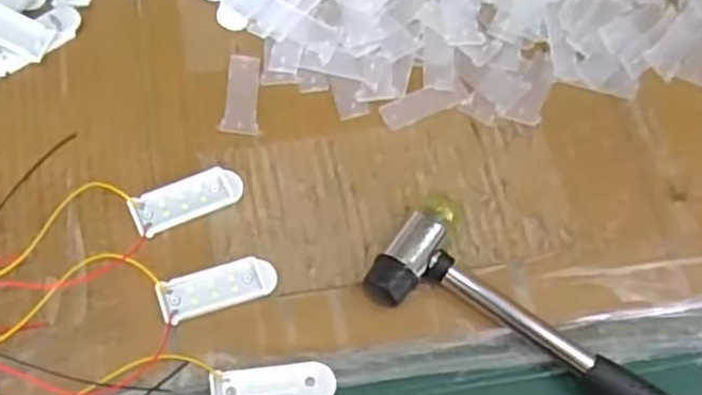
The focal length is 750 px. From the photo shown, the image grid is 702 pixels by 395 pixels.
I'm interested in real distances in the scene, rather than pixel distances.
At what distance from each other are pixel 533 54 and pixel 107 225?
0.818 feet

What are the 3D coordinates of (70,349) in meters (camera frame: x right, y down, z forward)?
(-0.134, 0.072, 0.343)

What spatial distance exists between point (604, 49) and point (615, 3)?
3.1cm

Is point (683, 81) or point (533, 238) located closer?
point (533, 238)

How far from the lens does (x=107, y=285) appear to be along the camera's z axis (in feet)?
1.17

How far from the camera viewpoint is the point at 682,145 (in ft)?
1.40

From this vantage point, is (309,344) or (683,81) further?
(683,81)

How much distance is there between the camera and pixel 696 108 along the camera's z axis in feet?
1.43

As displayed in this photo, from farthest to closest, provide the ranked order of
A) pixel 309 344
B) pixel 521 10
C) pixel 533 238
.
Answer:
pixel 521 10 > pixel 533 238 > pixel 309 344

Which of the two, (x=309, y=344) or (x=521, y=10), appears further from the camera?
(x=521, y=10)

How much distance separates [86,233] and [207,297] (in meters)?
0.07

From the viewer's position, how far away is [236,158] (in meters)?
0.40

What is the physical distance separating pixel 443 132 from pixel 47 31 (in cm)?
22.4

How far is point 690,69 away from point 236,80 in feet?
0.82

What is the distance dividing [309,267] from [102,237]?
0.11m

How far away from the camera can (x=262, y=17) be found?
1.393 feet

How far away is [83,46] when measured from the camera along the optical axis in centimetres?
41.3

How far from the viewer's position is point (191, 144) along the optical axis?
39.4 cm

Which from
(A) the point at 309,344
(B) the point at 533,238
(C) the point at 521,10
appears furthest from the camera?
(C) the point at 521,10

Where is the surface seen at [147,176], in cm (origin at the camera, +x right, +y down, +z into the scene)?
(-10.5, -1.1, 38.2)

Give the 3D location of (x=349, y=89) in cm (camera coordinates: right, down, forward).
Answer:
(-0.2, -5.8, 41.5)

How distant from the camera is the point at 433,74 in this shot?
42.1 centimetres

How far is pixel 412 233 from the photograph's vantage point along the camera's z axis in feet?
1.22
